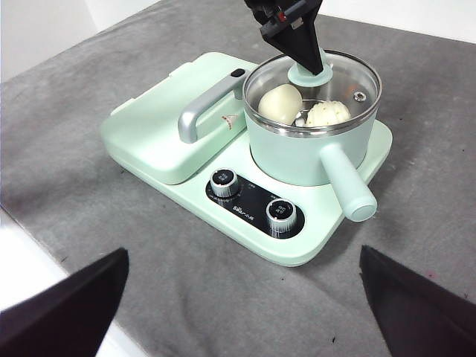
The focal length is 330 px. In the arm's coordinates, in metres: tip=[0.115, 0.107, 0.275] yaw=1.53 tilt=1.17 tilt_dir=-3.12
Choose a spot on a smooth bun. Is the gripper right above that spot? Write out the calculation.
Smooth bun: pixel (280, 103)
Going straight down, the gripper lands: below the image
Gap right in the image: about 0.026 m
Gap up in the image: about 0.295 m
Image right, in the arm's axes = (cos(yaw), sin(yaw)) = (cos(1.53), sin(1.53)) = (0.041, 0.999)
Image up, in the arm's axes = (-sin(yaw), cos(yaw)) = (-0.999, 0.041)
Move = gap right * image right + gap up * image up = 0.026 * (0.041, 0.999) + 0.295 * (-0.999, 0.041) = (-0.294, 0.038) m
Target = tip + move = (0.115, 0.107) + (-0.294, 0.038) = (-0.179, 0.145) m
Length of the move = sqrt((-0.294)^2 + 0.038^2) = 0.296 m
Lined up (within 0.02 m)? 0.296 >= 0.02, so no
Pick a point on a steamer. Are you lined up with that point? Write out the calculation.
Steamer: pixel (309, 142)
Going straight down, the gripper lands: below the image
Gap right in the image: about 0.049 m
Gap up in the image: about 0.210 m
Image right, in the arm's axes = (cos(yaw), sin(yaw)) = (cos(1.53), sin(1.53)) = (0.041, 0.999)
Image up, in the arm's axes = (-sin(yaw), cos(yaw)) = (-0.999, 0.041)
Move = gap right * image right + gap up * image up = 0.049 * (0.041, 0.999) + 0.210 * (-0.999, 0.041) = (-0.208, 0.058) m
Target = tip + move = (0.115, 0.107) + (-0.208, 0.058) = (-0.093, 0.165) m
Length of the move = sqrt((-0.208)^2 + 0.058^2) = 0.216 m
Lined up (within 0.02 m)? 0.216 >= 0.02, so no
